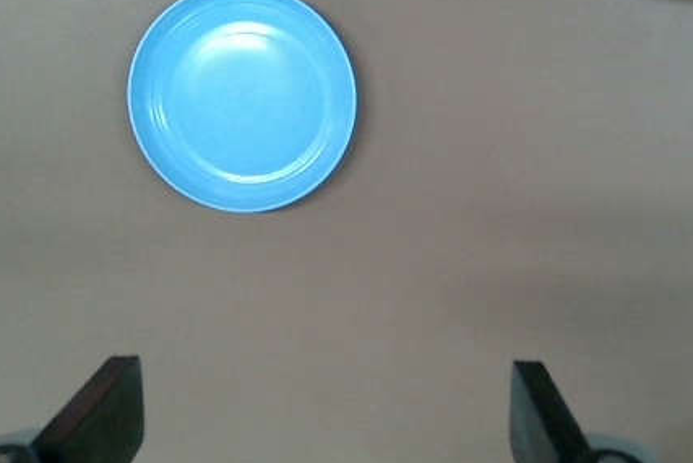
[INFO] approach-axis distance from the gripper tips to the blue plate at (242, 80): 41.1 cm
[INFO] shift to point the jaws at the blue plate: left by 10.3 cm / up by 7.3 cm
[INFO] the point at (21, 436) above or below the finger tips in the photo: below
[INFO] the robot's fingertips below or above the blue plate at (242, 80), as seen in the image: below
